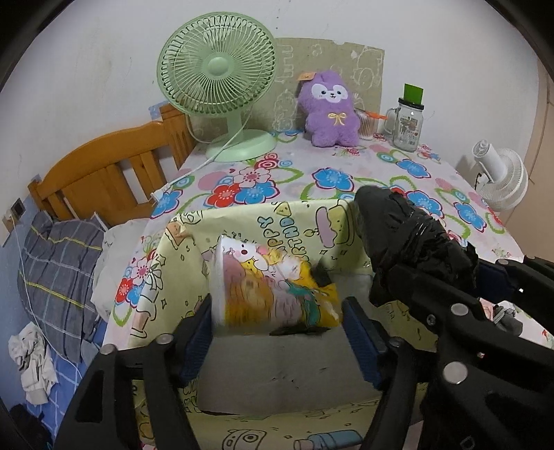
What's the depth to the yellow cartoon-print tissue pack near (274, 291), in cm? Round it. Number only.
10
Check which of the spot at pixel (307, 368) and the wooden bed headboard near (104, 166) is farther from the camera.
wooden bed headboard near (104, 166)
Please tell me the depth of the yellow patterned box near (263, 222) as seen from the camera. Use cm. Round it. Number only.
16
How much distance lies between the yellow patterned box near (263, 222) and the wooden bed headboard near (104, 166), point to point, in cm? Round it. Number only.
72
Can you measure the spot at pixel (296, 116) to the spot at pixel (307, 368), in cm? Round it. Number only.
59
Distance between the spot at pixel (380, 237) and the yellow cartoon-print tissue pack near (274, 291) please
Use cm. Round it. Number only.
6
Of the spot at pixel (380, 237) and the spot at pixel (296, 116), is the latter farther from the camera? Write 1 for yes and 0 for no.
1
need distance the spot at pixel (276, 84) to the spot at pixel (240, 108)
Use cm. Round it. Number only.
21
